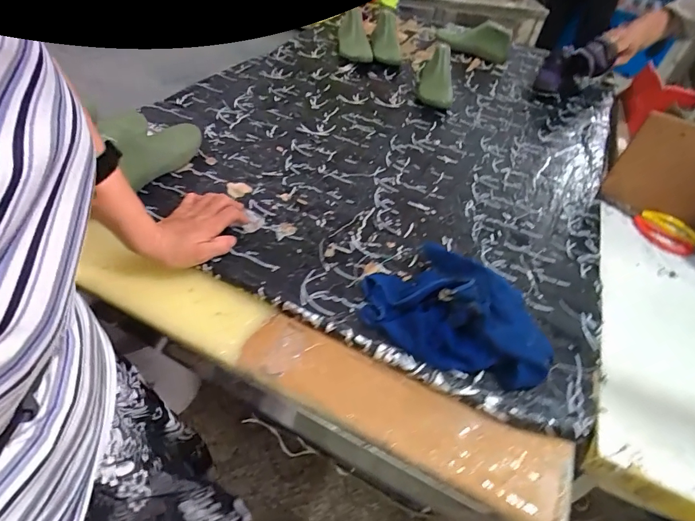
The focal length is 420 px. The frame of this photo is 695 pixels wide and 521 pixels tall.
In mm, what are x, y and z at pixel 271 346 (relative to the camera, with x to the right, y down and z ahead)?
(-81, 92, 452)

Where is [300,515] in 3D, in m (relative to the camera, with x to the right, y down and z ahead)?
(-0.105, 0.574, 0.950)

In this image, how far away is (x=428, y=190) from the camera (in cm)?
65.4

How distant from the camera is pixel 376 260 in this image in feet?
1.76

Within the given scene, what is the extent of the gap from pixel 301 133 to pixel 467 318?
0.45 m

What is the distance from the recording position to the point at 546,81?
3.051 ft

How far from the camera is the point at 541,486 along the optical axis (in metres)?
0.39

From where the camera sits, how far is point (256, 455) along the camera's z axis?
3.345ft

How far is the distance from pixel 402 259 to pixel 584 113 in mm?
639

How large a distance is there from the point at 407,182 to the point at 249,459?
76.9cm

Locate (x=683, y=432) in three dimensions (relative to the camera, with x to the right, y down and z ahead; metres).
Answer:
(0.358, 0.183, 0.449)

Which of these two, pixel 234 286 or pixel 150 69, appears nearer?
pixel 234 286

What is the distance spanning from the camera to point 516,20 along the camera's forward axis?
1.85m

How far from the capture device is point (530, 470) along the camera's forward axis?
15.89 inches

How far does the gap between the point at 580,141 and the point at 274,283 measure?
2.174 ft

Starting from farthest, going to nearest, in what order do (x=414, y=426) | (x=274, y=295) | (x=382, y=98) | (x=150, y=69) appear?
(x=150, y=69) → (x=382, y=98) → (x=274, y=295) → (x=414, y=426)

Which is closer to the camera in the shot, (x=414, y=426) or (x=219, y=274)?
(x=414, y=426)

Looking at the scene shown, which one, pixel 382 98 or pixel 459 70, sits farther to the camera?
pixel 459 70

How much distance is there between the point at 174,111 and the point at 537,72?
79.0 cm

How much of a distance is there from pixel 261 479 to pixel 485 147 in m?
0.88

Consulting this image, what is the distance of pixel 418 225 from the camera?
23.41 inches

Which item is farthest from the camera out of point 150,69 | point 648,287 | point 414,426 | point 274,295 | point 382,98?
point 150,69

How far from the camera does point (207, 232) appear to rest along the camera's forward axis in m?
0.50
